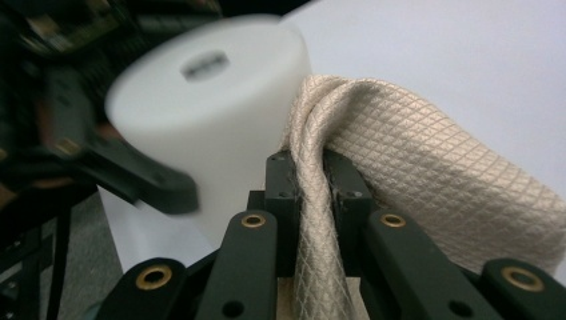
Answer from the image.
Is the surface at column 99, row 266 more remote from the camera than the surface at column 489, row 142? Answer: Yes
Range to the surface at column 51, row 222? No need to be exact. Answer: Approx. 49 in
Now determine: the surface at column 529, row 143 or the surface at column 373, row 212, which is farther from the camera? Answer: The surface at column 529, row 143
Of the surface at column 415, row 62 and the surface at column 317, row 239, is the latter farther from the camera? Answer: No
